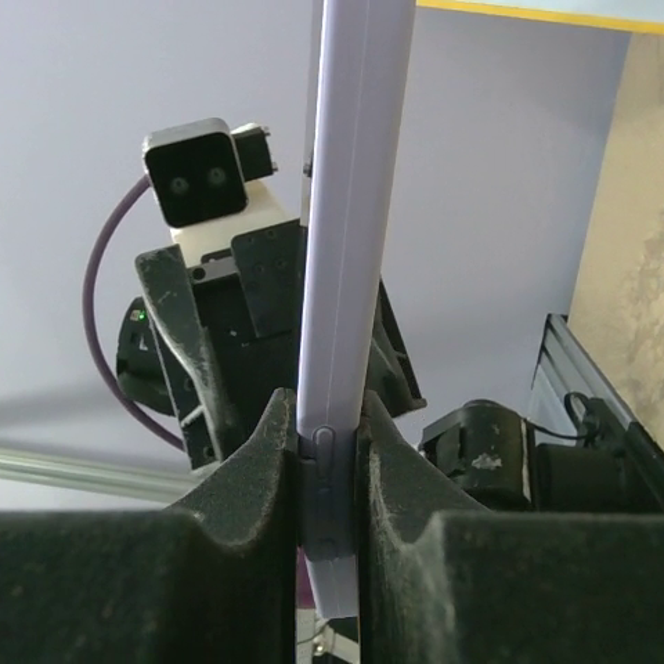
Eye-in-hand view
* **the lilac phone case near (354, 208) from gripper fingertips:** 0.07 metres.
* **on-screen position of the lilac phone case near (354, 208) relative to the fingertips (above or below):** Above.
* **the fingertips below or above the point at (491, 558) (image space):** Above.
